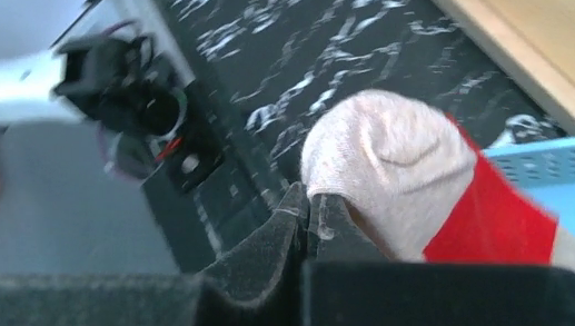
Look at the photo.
1. Checking: how far is the spot at (400, 165) from my camera right now? (Unit: inches)
around 6.0 inches
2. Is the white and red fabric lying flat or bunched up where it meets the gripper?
The fabric is bunched up where it meets the gripper.
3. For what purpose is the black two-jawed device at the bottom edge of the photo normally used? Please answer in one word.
Gripping
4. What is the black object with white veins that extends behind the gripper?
A marble-patterned surface
